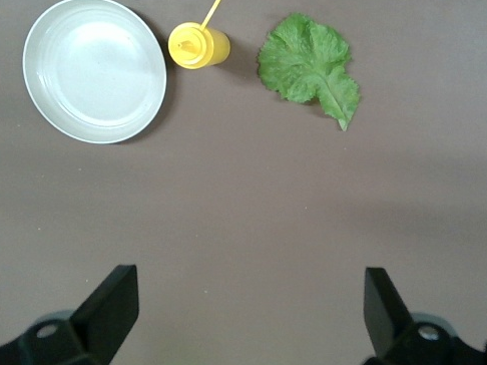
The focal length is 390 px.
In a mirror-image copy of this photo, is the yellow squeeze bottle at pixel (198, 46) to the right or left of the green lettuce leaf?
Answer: right
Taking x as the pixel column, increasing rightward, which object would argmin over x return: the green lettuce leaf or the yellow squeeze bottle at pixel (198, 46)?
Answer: the yellow squeeze bottle
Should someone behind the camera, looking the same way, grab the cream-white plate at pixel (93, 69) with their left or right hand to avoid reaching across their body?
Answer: left
